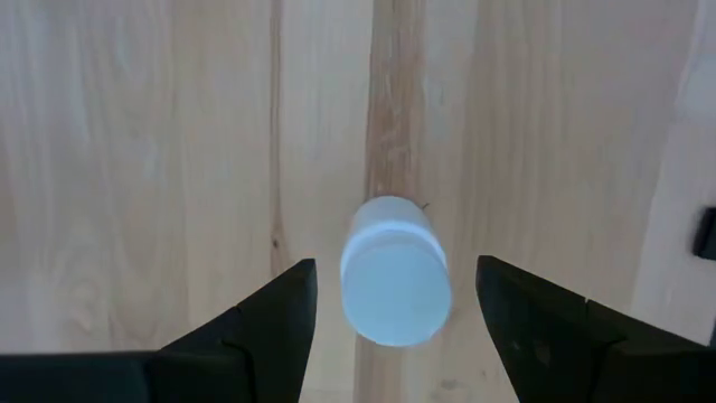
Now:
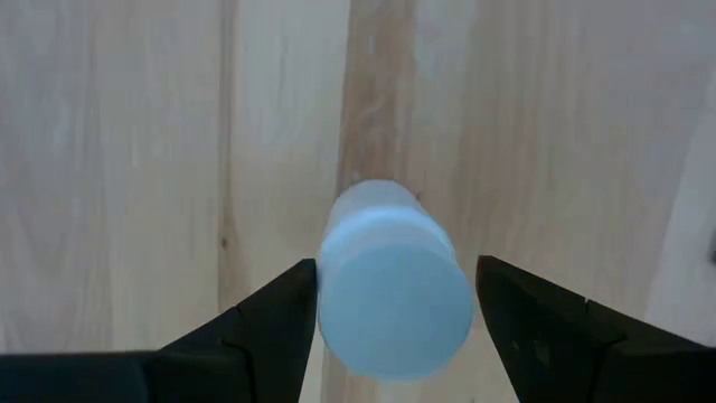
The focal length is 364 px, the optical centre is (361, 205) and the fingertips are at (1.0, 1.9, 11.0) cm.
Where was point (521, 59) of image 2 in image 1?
[512, 89]
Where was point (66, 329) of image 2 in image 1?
[154, 315]
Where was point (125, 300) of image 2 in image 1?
[199, 292]
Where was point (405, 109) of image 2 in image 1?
[417, 132]
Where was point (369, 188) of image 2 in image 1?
[382, 204]
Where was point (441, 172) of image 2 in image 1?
[448, 182]
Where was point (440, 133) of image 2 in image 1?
[447, 151]
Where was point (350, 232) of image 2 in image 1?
[361, 242]
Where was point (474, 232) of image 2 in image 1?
[478, 232]
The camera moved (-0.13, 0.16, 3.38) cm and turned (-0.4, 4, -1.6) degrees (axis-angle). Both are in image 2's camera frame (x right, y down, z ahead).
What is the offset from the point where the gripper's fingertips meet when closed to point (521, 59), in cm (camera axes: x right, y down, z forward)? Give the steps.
Match in image 1: (512, 89)
Lens distortion: small
With the camera's turn undone = (512, 89) rotated by (0.4, -4, 1.6) degrees = (486, 93)
Disparity in x = 486 - 521 = -35 px
Pixels from centre = 486 - 361 = 125 px
Depth = (focal length * move right - pixels from centre * move ahead) / disparity = (364 * (-0.13) - 125 * 3.38) / (-35) = (-47.32 - 422.5) / (-35) = -469.82 / (-35) = 13.4 cm
Right of the camera = (x - centre x) * depth / focal length = (521 - 361) * 13.4 / 364 = 5.9 cm
Down from the camera = (y - centre y) * depth / focal length = (59 - 205) * 13.4 / 364 = -5.4 cm
Offset = (right, down, depth) - fingertips = (5.9, -5.4, 13.4) - (1.0, 1.9, 11.0) = (4.9, -7.3, 2.4) cm
Between the fingers? no
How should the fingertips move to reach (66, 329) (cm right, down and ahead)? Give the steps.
Match in image 1: (154, 315)
Lens distortion: small
With the camera's turn undone = (154, 315) rotated by (0.4, -4, 1.6) degrees = (116, 311)
Disparity in x = 116 - 66 = 50 px
Pixels from centre = 116 - 361 = -245 px
Depth = (focal length * move right - pixels from centre * move ahead) / disparity = (364 * (-0.13) - (-245) * 3.38) / 50 = (-47.32 - (-828.1)) / 50 = 780.78 / 50 = 15.6 cm
Right of the camera ~ -12.8 cm
Down from the camera ~ 5.4 cm
Offset = (right, down, depth) - fingertips = (-12.8, 5.4, 15.6) - (1.0, 1.9, 11.0) = (-13.8, 3.5, 4.6) cm
Between the fingers? no
